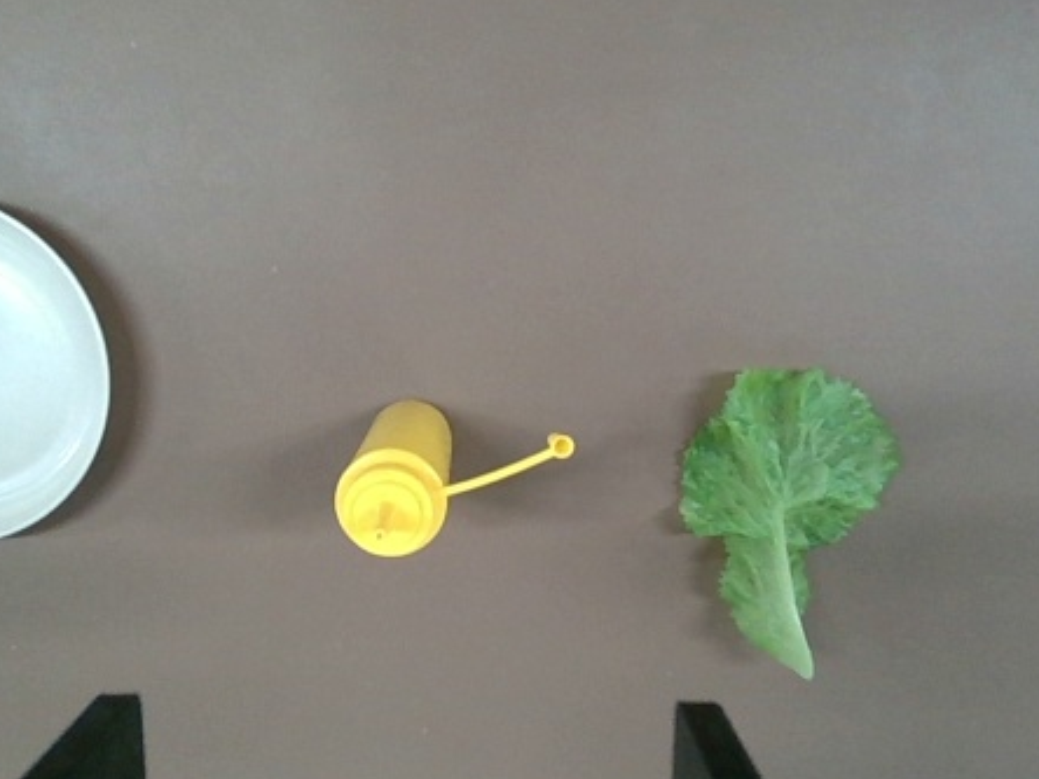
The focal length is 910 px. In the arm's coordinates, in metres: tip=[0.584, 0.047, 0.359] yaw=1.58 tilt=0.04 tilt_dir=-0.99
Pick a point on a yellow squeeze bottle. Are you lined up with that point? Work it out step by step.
Yellow squeeze bottle: pixel (394, 492)
Where the gripper would land: (471, 411)
Error right in the image ~ -0.028 m
Error up in the image ~ -0.010 m
Image right, in the arm's axes = (cos(yaw), sin(yaw)) = (cos(1.58), sin(1.58)) = (-0.009, 1.000)
Image up, in the arm's axes = (-sin(yaw), cos(yaw)) = (-1.000, -0.009)
Move = error right * image right + error up * image up = -0.028 * (-0.009, 1.000) + (-0.010) * (-1.000, -0.009) = (0.010, -0.028) m
New position = tip + move = (0.584, 0.047) + (0.010, -0.028) = (0.594, 0.019) m
Distance to move = sqrt(0.010**2 + (-0.028)**2) = 0.030 m
Lined up (within 0.02 m)? 0.030 >= 0.02, so no
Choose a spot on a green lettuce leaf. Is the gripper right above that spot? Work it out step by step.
Green lettuce leaf: pixel (785, 469)
Where the gripper would land: (471, 411)
Error right in the image ~ 0.174 m
Error up in the image ~ -0.032 m
Image right, in the arm's axes = (cos(yaw), sin(yaw)) = (cos(1.58), sin(1.58)) = (-0.009, 1.000)
Image up, in the arm's axes = (-sin(yaw), cos(yaw)) = (-1.000, -0.009)
Move = error right * image right + error up * image up = 0.174 * (-0.009, 1.000) + (-0.032) * (-1.000, -0.009) = (0.030, 0.174) m
New position = tip + move = (0.584, 0.047) + (0.030, 0.174) = (0.614, 0.221) m
Distance to move = sqrt(0.030**2 + 0.174**2) = 0.177 m
Lined up (within 0.02 m)? 0.177 >= 0.02, so no
